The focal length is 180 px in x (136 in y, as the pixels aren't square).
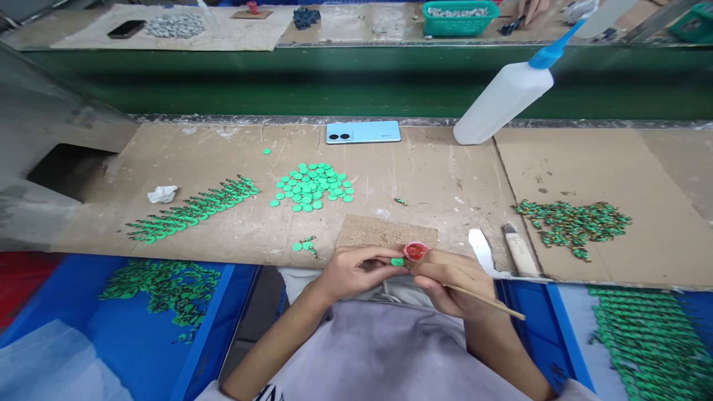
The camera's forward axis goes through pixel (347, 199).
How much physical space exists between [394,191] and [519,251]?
0.759 feet

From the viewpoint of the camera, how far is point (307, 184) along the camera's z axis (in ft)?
1.144

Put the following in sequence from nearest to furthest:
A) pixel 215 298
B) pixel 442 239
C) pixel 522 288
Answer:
pixel 442 239 < pixel 215 298 < pixel 522 288

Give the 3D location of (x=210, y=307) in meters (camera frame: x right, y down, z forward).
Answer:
(-0.286, 0.299, 0.370)

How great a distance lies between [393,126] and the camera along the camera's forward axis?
392 mm

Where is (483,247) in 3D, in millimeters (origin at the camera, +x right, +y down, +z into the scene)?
(228, 105, 296)

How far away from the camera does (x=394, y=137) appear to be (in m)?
0.384

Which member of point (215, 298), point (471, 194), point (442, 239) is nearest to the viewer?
point (442, 239)

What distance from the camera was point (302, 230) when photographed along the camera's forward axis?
317 mm

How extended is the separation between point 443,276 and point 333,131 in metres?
0.395

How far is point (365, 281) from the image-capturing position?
0.223 meters

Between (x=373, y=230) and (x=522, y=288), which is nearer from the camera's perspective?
(x=373, y=230)

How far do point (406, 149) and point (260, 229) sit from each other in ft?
1.181

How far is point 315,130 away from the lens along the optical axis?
408mm

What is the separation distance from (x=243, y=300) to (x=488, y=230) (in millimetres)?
606

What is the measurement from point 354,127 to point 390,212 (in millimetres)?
260

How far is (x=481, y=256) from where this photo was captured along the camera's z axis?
11.41 inches

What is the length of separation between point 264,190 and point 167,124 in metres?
0.356

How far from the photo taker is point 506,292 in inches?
18.30

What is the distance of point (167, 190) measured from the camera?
0.343 meters

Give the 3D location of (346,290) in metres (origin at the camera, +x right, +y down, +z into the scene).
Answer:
(-0.001, 0.152, 0.226)

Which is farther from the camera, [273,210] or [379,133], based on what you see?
[379,133]

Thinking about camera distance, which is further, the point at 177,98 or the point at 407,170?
the point at 177,98
